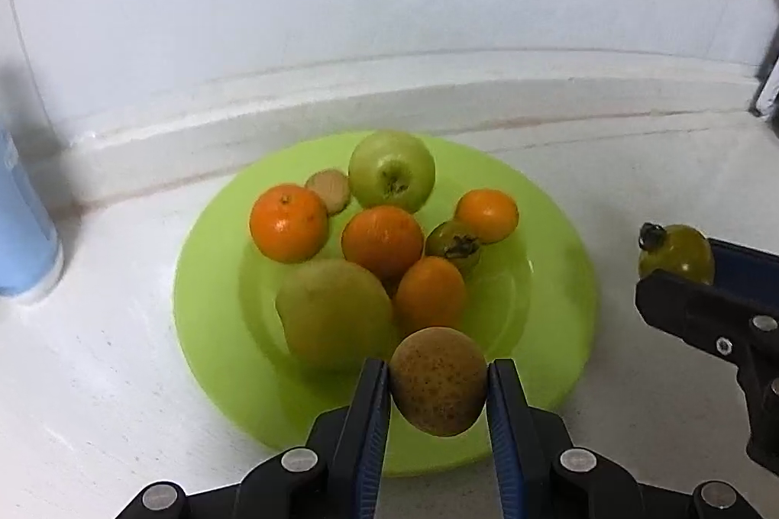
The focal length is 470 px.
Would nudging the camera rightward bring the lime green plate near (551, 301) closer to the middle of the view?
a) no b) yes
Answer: b
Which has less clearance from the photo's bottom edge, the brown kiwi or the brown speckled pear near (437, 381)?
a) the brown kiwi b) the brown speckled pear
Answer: b
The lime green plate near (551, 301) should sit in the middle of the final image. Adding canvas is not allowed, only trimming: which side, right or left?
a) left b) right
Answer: a
